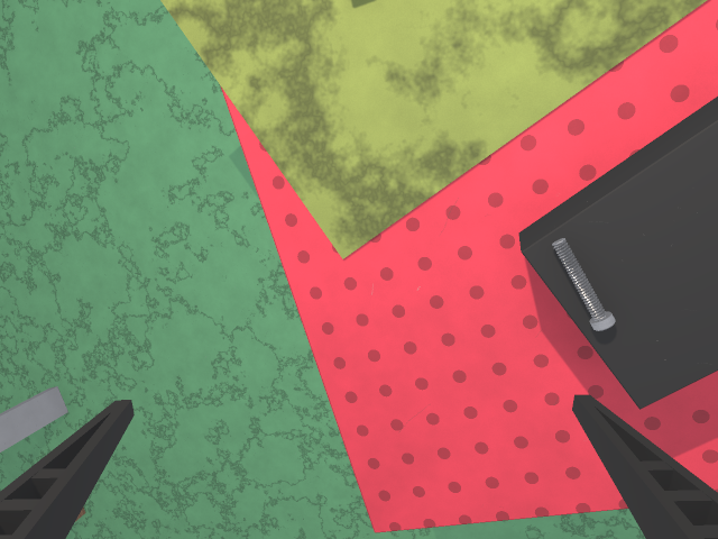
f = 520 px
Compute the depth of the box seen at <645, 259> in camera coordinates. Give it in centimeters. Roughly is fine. 28 centimeters
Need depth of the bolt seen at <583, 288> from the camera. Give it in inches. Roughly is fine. 11 inches
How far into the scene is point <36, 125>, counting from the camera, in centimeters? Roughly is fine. 155 centimeters
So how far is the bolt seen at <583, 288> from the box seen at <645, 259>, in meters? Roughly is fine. 0.04 meters
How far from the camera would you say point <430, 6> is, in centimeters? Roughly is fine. 35 centimeters
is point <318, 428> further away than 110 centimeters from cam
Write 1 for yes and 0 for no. 1
